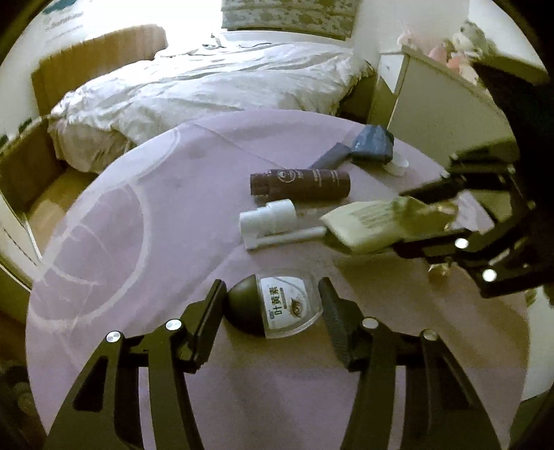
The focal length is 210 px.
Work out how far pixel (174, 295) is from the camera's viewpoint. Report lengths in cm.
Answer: 11.5
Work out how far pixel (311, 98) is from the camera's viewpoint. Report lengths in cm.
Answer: 62.7
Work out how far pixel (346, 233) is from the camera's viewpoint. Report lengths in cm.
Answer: 11.7
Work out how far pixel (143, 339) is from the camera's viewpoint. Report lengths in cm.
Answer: 6.3
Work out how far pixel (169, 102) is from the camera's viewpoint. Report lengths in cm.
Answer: 43.1
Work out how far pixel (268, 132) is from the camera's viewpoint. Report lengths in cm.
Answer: 23.5
